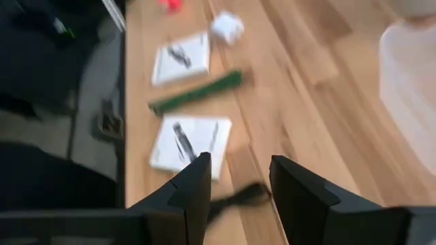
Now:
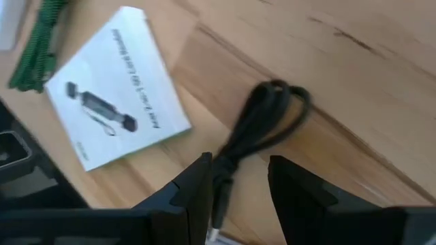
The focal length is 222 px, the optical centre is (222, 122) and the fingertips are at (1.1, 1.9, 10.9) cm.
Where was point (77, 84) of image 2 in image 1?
[182, 128]
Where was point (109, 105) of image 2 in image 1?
[190, 146]
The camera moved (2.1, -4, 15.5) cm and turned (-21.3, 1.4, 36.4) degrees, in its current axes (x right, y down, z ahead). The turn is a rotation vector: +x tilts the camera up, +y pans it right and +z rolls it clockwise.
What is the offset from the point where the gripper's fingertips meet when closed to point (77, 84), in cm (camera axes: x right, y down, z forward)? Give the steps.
Same point in image 1: (182, 128)
Lens distortion: small
Without the rotation = (182, 128) rotated by (21.3, -1.4, -36.4) degrees = (161, 74)
Shift in x = 161 − 77 = 84 px
Pixels from centre = 161 − 222 = -61 px
Depth = (focal length × move right − pixels from centre × move ahead) / shift = (222 × 2.1 − (-61) × 15.5) / 84 = (466.2 − (-945.5)) / 84 = 1411.7 / 84 = 16.8 cm
Right of the camera ≈ -11.1 cm
Down from the camera ≈ -3.0 cm
From the fingertips = (right, down, depth) − fingertips = (-11.1, -3.0, 16.8) − (1.1, 1.9, 10.9) = (-12.2, -4.9, 5.9) cm
If I closed now, would that point be between the fingertips? no
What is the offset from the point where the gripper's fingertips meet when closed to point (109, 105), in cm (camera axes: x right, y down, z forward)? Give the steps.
Same point in image 1: (190, 146)
Lens distortion: small
Without the rotation = (190, 146) rotated by (21.3, -1.4, -36.4) degrees = (179, 84)
Shift in x = 179 − 109 = 70 px
Pixels from centre = 179 − 222 = -43 px
Depth = (focal length × move right − pixels from centre × move ahead) / shift = (222 × 2.1 − (-43) × 15.5) / 70 = (466.2 − (-666.5)) / 70 = 1132.7 / 70 = 16.2 cm
Right of the camera = (x − centre x) × depth / focal length = (109 − 222) × 16.2 / 222 = -8.2 cm
Down from the camera = (y − centre y) × depth / focal length = (105 − 122) × 16.2 / 222 = -1.2 cm
From the fingertips = (right, down, depth) − fingertips = (-8.2, -1.2, 16.2) − (1.1, 1.9, 10.9) = (-9.3, -3.1, 5.3) cm
If I closed now, would that point be between the fingertips? no
